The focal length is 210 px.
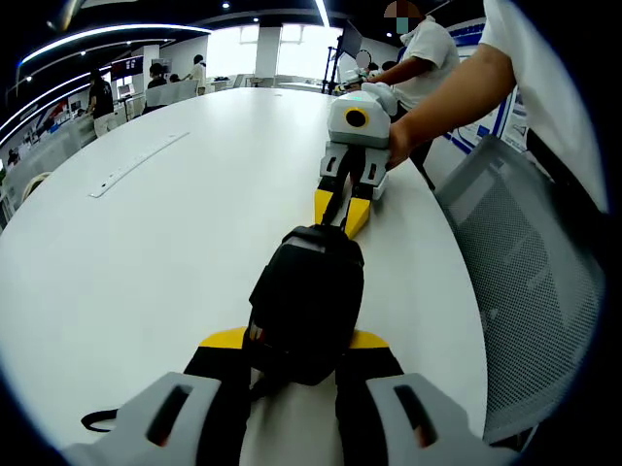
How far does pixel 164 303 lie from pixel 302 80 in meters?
5.646

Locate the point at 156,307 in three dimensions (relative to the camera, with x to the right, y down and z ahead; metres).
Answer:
(-0.119, 0.057, 0.129)

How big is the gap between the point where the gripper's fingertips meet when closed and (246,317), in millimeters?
53

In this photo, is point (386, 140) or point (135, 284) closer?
point (135, 284)

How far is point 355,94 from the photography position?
7.81 inches

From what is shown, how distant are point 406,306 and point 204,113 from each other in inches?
31.49

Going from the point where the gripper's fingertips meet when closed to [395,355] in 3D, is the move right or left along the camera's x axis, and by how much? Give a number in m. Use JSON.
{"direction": "right", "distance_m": 0.070}

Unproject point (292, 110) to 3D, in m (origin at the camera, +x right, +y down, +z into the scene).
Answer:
(-0.042, -0.491, 0.684)

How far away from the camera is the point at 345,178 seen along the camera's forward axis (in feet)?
0.833

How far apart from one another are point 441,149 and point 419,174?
2058 mm

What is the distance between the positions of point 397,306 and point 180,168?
0.358m

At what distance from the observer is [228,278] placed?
16.3 cm

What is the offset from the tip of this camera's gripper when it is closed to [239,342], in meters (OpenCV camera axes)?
(-0.035, -0.006, -0.026)

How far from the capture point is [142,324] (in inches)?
4.54

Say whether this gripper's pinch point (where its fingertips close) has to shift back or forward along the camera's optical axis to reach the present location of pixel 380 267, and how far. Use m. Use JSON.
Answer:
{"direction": "forward", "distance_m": 0.079}

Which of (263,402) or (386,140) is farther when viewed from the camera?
(386,140)

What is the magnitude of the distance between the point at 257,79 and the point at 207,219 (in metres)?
5.908

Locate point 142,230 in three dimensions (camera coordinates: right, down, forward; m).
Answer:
(-0.183, -0.007, 0.181)

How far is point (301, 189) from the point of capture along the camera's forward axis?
272mm

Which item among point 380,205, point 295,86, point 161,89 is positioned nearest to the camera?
point 380,205

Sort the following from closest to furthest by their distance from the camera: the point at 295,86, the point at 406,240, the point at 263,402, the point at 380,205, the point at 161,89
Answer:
the point at 263,402, the point at 406,240, the point at 380,205, the point at 161,89, the point at 295,86

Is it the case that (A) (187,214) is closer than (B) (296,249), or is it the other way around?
(B) (296,249)

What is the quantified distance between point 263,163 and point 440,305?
1.037 feet

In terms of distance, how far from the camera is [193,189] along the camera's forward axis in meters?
0.244

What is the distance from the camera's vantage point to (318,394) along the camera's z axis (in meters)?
0.107

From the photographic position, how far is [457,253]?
0.227 m

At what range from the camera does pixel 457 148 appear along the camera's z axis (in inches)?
58.27
